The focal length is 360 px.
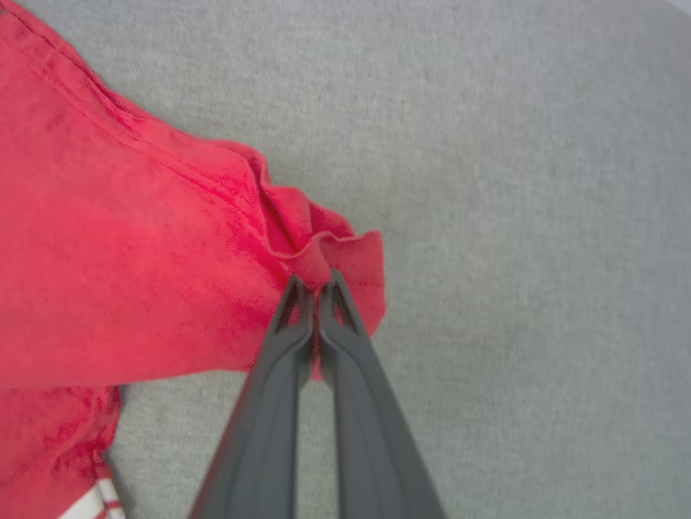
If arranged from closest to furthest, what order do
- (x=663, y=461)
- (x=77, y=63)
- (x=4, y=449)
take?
(x=4, y=449)
(x=77, y=63)
(x=663, y=461)

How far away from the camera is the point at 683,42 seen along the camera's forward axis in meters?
0.26

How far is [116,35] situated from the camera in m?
0.18

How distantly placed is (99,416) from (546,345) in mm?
232

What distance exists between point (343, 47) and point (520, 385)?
210 millimetres

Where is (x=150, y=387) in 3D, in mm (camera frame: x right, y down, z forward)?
(-94, 62, 166)

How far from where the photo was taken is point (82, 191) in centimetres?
16.5

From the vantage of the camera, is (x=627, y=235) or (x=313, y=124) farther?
(x=627, y=235)

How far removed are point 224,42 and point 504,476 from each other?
0.28m

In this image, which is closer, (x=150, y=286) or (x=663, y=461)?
(x=150, y=286)

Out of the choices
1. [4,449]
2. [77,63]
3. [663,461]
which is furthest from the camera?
[663,461]

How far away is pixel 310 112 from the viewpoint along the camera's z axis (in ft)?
0.63

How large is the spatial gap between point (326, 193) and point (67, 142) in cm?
13.6

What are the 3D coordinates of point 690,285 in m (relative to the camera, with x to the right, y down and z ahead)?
(0.210, 0.016, 0.229)

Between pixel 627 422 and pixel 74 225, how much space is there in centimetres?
31.6

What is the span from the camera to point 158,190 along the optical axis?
170mm

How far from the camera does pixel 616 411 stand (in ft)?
0.69

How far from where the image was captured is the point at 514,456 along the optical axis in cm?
19.8

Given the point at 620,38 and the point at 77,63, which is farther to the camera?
the point at 620,38

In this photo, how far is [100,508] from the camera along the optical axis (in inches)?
5.99

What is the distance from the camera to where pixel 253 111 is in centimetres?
18.8

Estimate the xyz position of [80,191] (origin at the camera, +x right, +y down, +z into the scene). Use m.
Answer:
(-0.132, -0.034, 0.165)

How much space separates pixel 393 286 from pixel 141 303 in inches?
4.95
